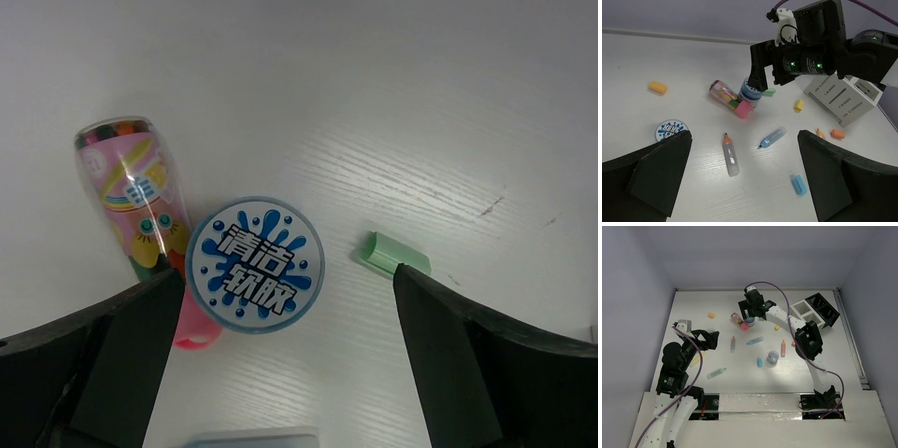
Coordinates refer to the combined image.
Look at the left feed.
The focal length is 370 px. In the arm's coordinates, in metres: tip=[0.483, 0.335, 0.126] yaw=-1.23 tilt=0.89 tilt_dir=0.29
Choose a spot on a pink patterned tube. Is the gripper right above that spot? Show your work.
Pink patterned tube: pixel (140, 201)
Where the gripper would land: (287, 269)
Gap right in the picture ≈ -0.075 m
Gap up in the picture ≈ 0.034 m
Picture right, in the arm's axes = (cos(yaw), sin(yaw)) = (cos(-1.23), sin(-1.23)) = (0.334, -0.942)
Picture up, in the arm's axes = (-sin(yaw), cos(yaw)) = (0.942, 0.334)
Move = gap right * picture right + gap up * picture up = -0.075 * (0.334, -0.942) + 0.034 * (0.942, 0.334) = (0.007, 0.082) m
New position = tip + move = (0.483, 0.335) + (0.007, 0.082) = (0.490, 0.417) m
Distance to move = sqrt(0.007^2 + 0.082^2) = 0.082 m
Lined up (within 0.02 m)? 0.082 >= 0.02, so no
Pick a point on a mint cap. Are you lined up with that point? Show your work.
Mint cap: pixel (391, 256)
Where the gripper would land: (287, 269)
Gap right in the picture ≈ 0.063 m
Gap up in the picture ≈ 0.002 m
Picture right, in the arm's axes = (cos(yaw), sin(yaw)) = (cos(-1.23), sin(-1.23)) = (0.334, -0.942)
Picture up, in the arm's axes = (-sin(yaw), cos(yaw)) = (0.942, 0.334)
Move = gap right * picture right + gap up * picture up = 0.063 * (0.334, -0.942) + 0.002 * (0.942, 0.334) = (0.023, -0.059) m
New position = tip + move = (0.483, 0.335) + (0.023, -0.059) = (0.506, 0.276) m
Distance to move = sqrt(0.023^2 + (-0.059)^2) = 0.063 m
Lined up (within 0.02 m)? 0.063 >= 0.02, so no
